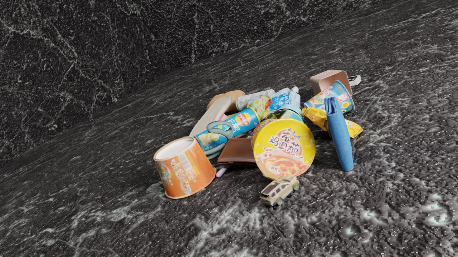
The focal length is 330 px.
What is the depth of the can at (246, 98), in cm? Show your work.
Edge pixels: (236, 107), (272, 89)
Real span across the line of sight ≈ 14.8 cm
Apparent span = √((272 − 236)² + (107 − 89)²) = 40 px
Distance from the camera = focal length × real span / apparent span = 330 × 14.8 / 40 = 122.1 cm
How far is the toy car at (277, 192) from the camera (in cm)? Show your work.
Edge pixels: (265, 203), (295, 176)
Real span across the line of sight ≈ 8.3 cm
Apparent span = √((295 − 265)² + (203 − 176)²) = 40 px
Distance from the camera = focal length × real span / apparent span = 330 × 8.3 / 40 = 68.5 cm
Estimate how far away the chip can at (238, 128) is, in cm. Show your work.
Edge pixels: (198, 142), (257, 114)
Real span across the line of sight ≈ 20.6 cm
Apparent span = √((257 − 198)² + (142 − 114)²) = 65 px
Distance from the camera = focal length × real span / apparent span = 330 × 20.6 / 65 = 104.6 cm
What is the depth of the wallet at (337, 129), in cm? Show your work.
Edge pixels: (328, 97), (351, 170)
Real span across the line of sight ≈ 15.9 cm
Apparent span = √((351 − 328)² + (170 − 97)²) = 77 px
Distance from the camera = focal length × real span / apparent span = 330 × 15.9 / 77 = 68.1 cm
